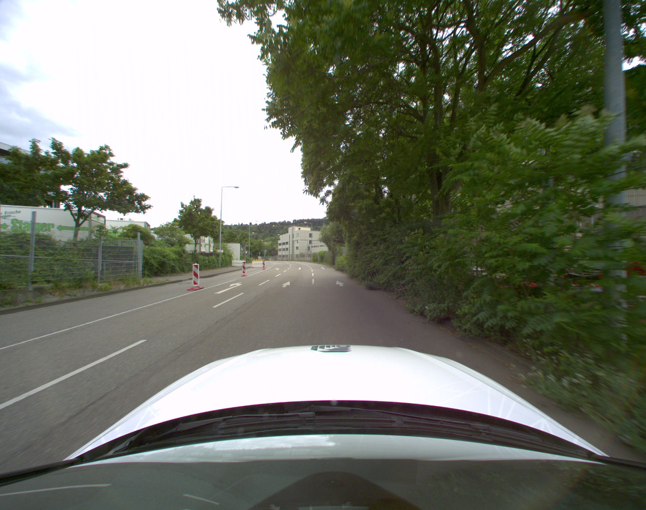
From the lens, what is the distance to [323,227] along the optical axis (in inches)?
1468

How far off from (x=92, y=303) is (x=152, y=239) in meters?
11.5

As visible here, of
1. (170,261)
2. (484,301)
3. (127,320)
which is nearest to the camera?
(484,301)

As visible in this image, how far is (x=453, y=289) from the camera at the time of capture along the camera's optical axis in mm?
5101

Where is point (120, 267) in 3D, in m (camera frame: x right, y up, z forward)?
(-10.24, -0.68, 11.94)

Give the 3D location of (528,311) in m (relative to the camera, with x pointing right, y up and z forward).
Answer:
(2.61, -0.74, 3.13)

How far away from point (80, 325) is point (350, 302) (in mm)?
7135

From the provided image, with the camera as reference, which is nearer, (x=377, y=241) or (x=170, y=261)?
(x=377, y=241)

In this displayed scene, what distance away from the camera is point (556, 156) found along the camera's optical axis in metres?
2.75

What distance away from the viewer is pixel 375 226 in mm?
10988

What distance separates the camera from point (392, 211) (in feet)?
45.1

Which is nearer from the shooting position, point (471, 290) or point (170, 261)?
point (471, 290)

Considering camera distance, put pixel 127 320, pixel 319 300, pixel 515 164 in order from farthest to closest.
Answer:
pixel 319 300 → pixel 127 320 → pixel 515 164

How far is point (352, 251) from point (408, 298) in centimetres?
844

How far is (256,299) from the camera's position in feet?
29.6

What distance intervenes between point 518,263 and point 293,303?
642 cm

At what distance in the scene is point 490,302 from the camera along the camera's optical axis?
3702 mm

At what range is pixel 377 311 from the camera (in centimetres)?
680

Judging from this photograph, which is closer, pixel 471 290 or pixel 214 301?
pixel 471 290

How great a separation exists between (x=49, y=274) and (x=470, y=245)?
13489 mm

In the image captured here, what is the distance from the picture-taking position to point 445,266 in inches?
187

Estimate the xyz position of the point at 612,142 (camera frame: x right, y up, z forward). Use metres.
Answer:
(3.05, 1.18, 2.59)

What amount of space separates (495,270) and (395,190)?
16.5ft
